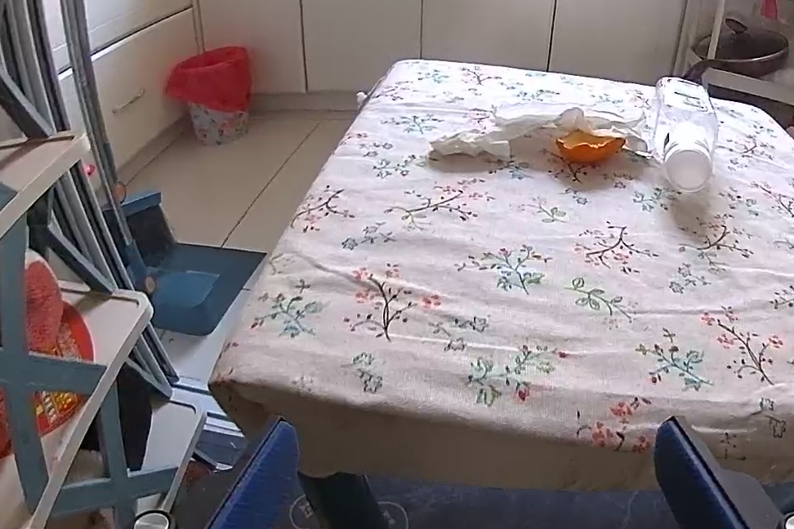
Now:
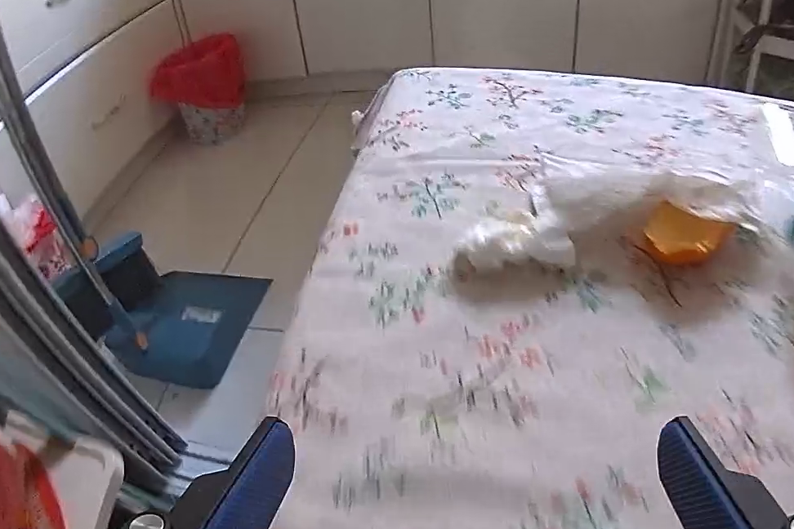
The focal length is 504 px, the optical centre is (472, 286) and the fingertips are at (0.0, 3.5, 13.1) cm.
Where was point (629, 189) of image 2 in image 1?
[551, 118]
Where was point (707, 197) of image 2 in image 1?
[607, 128]
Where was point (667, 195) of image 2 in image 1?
[578, 125]
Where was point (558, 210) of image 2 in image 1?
[500, 126]
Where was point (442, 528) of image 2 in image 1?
[411, 260]
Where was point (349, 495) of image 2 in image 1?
[352, 244]
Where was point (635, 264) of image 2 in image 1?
[551, 162]
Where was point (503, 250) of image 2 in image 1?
[462, 142]
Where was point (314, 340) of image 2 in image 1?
[335, 180]
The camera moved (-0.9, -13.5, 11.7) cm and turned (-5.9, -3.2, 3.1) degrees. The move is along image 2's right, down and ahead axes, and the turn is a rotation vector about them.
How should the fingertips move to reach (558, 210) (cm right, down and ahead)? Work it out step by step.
Same point in image 1: (500, 126)
Lens distortion: small
With the camera's turn undone = (500, 126) rotated by (5.9, 3.2, -3.1) degrees = (519, 64)
Shift in y = 64 − 210 = -146 px
Pixels from centre = 64 − 286 = -222 px
Depth = (focal length × move down − pixels from centre × move ahead) / shift = (504 × (-13.5) − (-222) × 11.7) / (-146) = (-6804 − (-2597.4)) / (-146) = -4206.6 / (-146) = 28.8 cm
Right of the camera = (x − centre x) × depth / focal length = (558 − 472) × 28.8 / 504 = 4.9 cm
Down from the camera = (y − centre y) × depth / focal length = (210 − 286) × 28.8 / 504 = -4.3 cm
Offset = (right, down, depth) − fingertips = (4.9, -4.3, 28.8) − (0.0, 3.5, 13.1) = (4.9, -7.8, 15.7) cm
Between the fingers? no
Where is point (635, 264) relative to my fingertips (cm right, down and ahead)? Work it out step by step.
Same point in image 1: (551, 162)
Lens distortion: small
With the camera's turn undone = (551, 162) rotated by (5.9, 3.2, -3.1) degrees = (575, 99)
Shift in y = 99 − 264 = -165 px
Pixels from centre = 99 − 286 = -187 px
Depth = (focal length × move down − pixels from centre × move ahead) / shift = (504 × (-13.5) − (-187) × 11.7) / (-165) = (-6804 − (-2187.9)) / (-165) = -4616.1 / (-165) = 28.0 cm
Right of the camera ≈ 9.4 cm
Down from the camera ≈ -1.2 cm
Offset = (right, down, depth) − fingertips = (9.4, -1.2, 28.0) − (0.0, 3.5, 13.1) = (9.4, -4.7, 14.9) cm
Between the fingers? no
